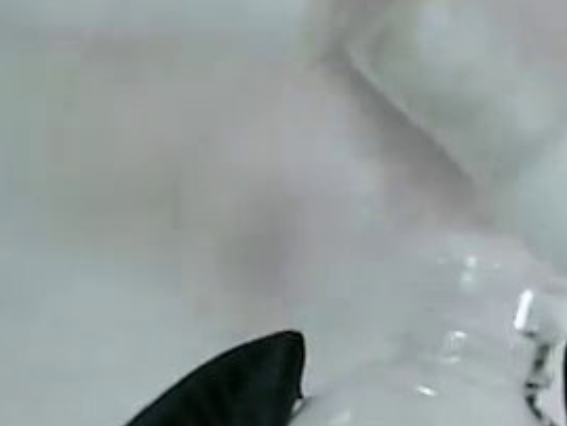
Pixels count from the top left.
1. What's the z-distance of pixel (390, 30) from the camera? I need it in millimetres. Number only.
134
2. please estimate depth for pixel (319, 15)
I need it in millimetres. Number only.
127
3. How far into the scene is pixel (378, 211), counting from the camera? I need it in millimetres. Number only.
145
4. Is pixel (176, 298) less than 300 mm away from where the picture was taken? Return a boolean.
true
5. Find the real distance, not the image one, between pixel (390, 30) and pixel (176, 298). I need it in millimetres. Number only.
51
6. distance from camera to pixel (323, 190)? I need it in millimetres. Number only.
144
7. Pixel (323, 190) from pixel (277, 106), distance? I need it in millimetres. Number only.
14
